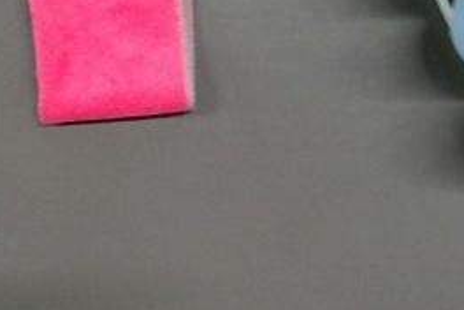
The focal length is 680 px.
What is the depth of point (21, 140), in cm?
55.5
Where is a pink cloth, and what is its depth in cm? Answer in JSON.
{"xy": [113, 18], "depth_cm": 51.9}
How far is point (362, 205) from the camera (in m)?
0.552
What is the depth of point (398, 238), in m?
0.556
